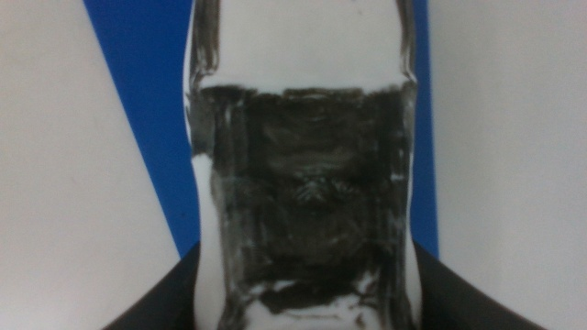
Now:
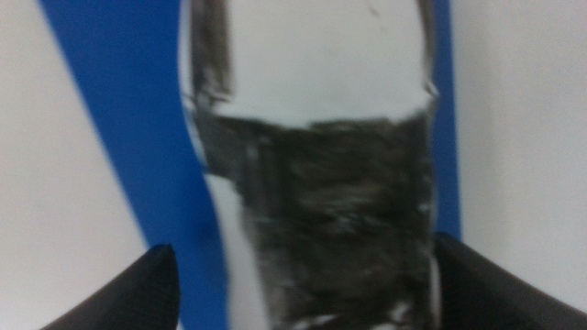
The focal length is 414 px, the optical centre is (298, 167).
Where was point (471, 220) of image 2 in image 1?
[441, 184]
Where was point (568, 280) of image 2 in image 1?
[524, 237]
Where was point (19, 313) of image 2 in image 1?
[51, 273]
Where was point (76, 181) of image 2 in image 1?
[105, 154]
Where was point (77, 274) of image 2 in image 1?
[104, 237]
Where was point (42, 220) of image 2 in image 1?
[74, 189]
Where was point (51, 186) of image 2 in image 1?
[83, 159]
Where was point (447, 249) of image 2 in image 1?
on the gripper
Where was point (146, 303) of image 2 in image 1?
on the gripper
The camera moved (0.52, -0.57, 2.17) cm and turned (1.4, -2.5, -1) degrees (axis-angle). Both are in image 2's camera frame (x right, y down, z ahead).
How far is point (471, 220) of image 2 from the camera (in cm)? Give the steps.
In image 1: (441, 184)
Lens distortion: small
Corrected for the turn = (441, 184) rotated by (-1.4, 2.5, 1) degrees = (461, 197)
Parallax in y = 197 - 220 = -23 px
Pixels from centre = 197 - 167 = 30 px
Depth = (focal length × move down - pixels from centre × move ahead) / parallax = (414 × (-0.57) - 30 × 2.17) / (-23) = (-235.98 - 65.1) / (-23) = -301.08 / (-23) = 13.1 cm
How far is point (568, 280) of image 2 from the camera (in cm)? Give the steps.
In image 1: (524, 237)
Lens distortion: small
Corrected for the turn = (524, 237) rotated by (-1.4, 2.5, 1) degrees = (548, 254)
Parallax in y = 254 - 280 = -26 px
Pixels from centre = 254 - 167 = 87 px
Depth = (focal length × move down - pixels from centre × move ahead) / parallax = (414 × (-0.57) - 87 × 2.17) / (-26) = (-235.98 - 188.79) / (-26) = -424.77 / (-26) = 16.3 cm
